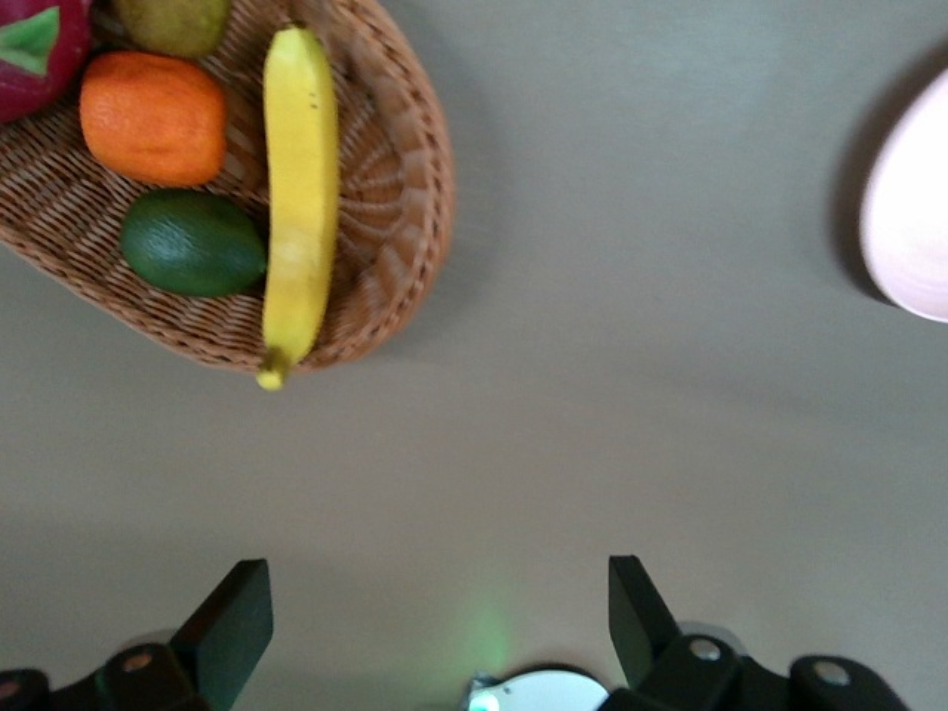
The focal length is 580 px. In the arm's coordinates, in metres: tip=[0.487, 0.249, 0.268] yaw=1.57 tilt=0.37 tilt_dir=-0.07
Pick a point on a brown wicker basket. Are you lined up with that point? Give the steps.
Brown wicker basket: pixel (64, 206)
Where the gripper would land: (467, 259)
Gap right in the picture ≈ -0.247 m
Gap up in the picture ≈ 0.050 m
Picture right, in the arm's axes = (cos(yaw), sin(yaw)) = (cos(1.57), sin(1.57)) = (0.001, 1.000)
Picture up, in the arm's axes = (-sin(yaw), cos(yaw)) = (-1.000, 0.001)
Move = gap right · picture right + gap up · picture up = -0.247 · (0.001, 1.000) + 0.050 · (-1.000, 0.001) = (-0.050, -0.247) m
New position = tip + move = (0.487, 0.249) + (-0.050, -0.247) = (0.437, 0.002) m
Distance to move = √((-0.050)² + (-0.247)²) = 0.252 m
Lined up (within 0.02 m)? 0.252 ≥ 0.02, so no
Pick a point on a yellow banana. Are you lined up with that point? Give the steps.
Yellow banana: pixel (301, 111)
Where the gripper would land: (467, 259)
Gap right in the picture ≈ -0.084 m
Gap up in the picture ≈ 0.104 m
Picture right, in the arm's axes = (cos(yaw), sin(yaw)) = (cos(1.57), sin(1.57)) = (0.001, 1.000)
Picture up, in the arm's axes = (-sin(yaw), cos(yaw)) = (-1.000, 0.001)
Move = gap right · picture right + gap up · picture up = -0.084 · (0.001, 1.000) + 0.104 · (-1.000, 0.001) = (-0.104, -0.084) m
New position = tip + move = (0.487, 0.249) + (-0.104, -0.084) = (0.383, 0.165) m
Distance to move = √((-0.104)² + (-0.084)²) = 0.134 m
Lined up (within 0.02 m)? 0.134 ≥ 0.02, so no
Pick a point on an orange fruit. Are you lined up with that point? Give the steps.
Orange fruit: pixel (153, 111)
Where the gripper would land: (467, 259)
Gap right in the picture ≈ -0.156 m
Gap up in the picture ≈ 0.106 m
Picture right, in the arm's axes = (cos(yaw), sin(yaw)) = (cos(1.57), sin(1.57)) = (0.001, 1.000)
Picture up, in the arm's axes = (-sin(yaw), cos(yaw)) = (-1.000, 0.001)
Move = gap right · picture right + gap up · picture up = -0.156 · (0.001, 1.000) + 0.106 · (-1.000, 0.001) = (-0.106, -0.156) m
New position = tip + move = (0.487, 0.249) + (-0.106, -0.156) = (0.381, 0.093) m
Distance to move = √((-0.106)² + (-0.156)²) = 0.189 m
Lined up (within 0.02 m)? 0.189 ≥ 0.02, so no
